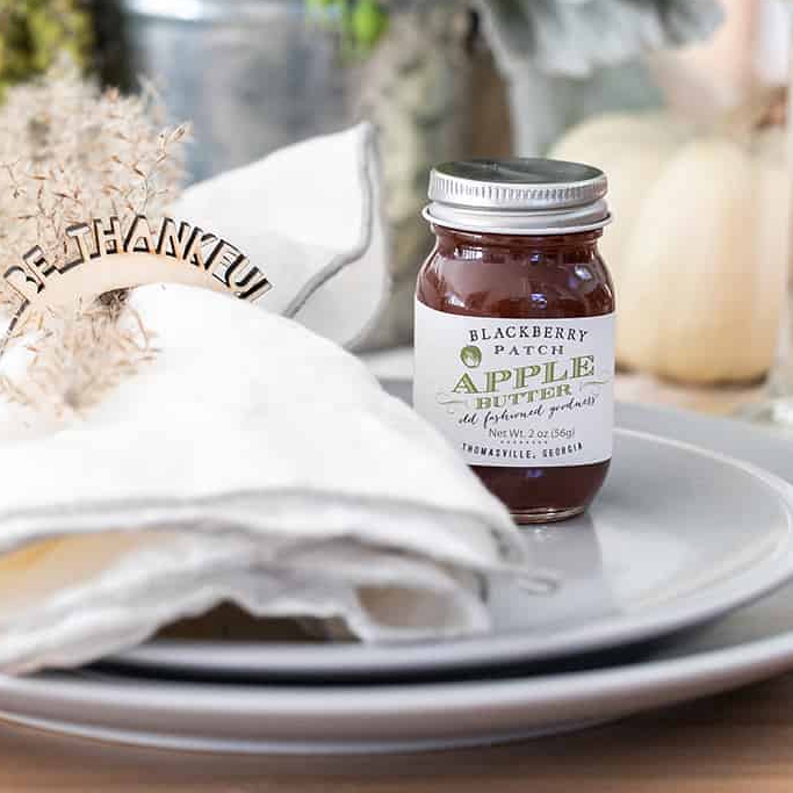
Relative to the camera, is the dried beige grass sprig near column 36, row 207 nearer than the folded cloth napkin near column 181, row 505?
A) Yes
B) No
B) No
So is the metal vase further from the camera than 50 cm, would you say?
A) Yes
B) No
A) Yes
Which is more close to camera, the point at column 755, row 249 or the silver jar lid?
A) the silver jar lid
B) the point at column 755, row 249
A) the silver jar lid
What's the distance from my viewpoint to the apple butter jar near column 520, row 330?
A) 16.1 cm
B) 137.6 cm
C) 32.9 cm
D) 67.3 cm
D) 67.3 cm
